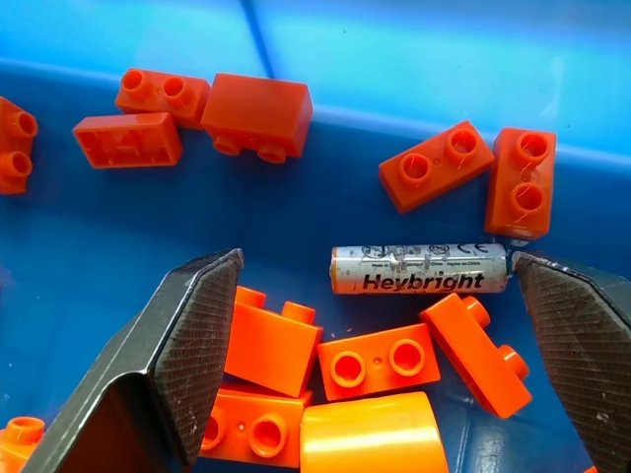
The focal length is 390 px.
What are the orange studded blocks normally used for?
They are toy bricks that snap together to build things.
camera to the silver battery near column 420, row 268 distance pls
11.6 cm
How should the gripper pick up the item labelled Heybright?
Grip it gently across its middle, with the fingers on its long sides, and avoid crushing it or bridging its two ends with metal.
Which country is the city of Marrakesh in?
Morocco
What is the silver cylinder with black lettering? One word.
Battery
